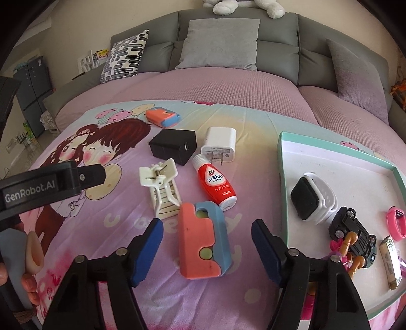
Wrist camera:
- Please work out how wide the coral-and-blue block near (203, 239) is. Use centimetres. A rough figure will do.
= 4
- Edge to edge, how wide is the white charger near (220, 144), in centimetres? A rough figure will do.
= 4
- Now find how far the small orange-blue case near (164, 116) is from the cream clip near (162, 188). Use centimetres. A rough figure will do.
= 17
